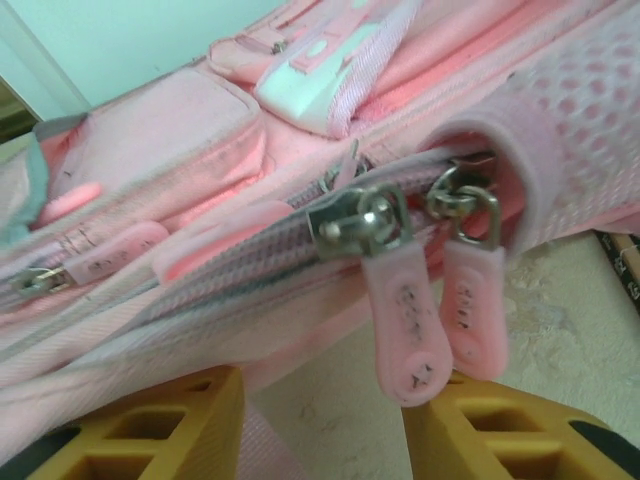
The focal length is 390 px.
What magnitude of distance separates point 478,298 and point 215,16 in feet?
1.741

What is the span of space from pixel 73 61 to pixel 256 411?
0.493m

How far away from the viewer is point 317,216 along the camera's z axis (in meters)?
0.063

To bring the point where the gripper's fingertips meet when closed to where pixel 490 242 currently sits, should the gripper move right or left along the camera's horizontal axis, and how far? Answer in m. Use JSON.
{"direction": "right", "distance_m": 0.027}

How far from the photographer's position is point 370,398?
18.0cm

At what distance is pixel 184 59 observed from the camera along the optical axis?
0.508 metres

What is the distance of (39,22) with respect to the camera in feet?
1.432

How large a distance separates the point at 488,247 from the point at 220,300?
0.047 m

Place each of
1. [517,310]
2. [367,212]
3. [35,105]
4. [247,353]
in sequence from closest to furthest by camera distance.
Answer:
[367,212] < [247,353] < [517,310] < [35,105]

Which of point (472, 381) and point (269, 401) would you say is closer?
point (472, 381)

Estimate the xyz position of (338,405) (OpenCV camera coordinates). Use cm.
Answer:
(1.1, 7.9, 18.2)

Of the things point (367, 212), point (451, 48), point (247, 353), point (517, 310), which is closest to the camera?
point (367, 212)

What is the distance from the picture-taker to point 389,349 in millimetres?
64

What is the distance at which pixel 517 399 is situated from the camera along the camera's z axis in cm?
7.1

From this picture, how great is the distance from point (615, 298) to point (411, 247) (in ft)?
0.578

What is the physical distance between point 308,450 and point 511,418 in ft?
0.417

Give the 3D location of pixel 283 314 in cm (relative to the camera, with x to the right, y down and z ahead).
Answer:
(-0.6, 1.5, 7.7)

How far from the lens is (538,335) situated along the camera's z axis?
17.9 centimetres

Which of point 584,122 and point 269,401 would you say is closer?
point 584,122

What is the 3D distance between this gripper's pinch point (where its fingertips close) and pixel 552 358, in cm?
13.3

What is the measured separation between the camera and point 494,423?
0.073 metres

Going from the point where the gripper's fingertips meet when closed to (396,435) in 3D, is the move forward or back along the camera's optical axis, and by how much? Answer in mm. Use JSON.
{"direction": "forward", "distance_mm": 75}

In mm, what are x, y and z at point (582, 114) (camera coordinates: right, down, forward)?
(43, -20, 62)

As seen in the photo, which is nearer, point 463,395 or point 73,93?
point 463,395

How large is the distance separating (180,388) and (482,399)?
58mm

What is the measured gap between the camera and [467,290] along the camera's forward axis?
67mm

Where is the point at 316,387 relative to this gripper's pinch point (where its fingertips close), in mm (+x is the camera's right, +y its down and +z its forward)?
(-1, 39, 96)
